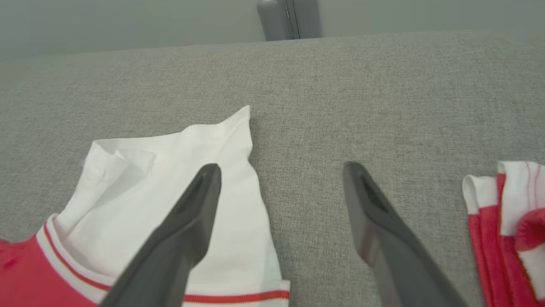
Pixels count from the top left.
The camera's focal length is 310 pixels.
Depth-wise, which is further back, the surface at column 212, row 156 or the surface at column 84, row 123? surface at column 84, row 123
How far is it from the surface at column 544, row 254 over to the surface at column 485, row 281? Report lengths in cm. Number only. 2.4
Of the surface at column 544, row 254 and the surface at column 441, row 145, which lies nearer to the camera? surface at column 544, row 254
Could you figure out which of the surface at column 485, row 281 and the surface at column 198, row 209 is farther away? surface at column 485, row 281
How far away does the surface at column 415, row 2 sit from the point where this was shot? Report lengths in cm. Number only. 43.5
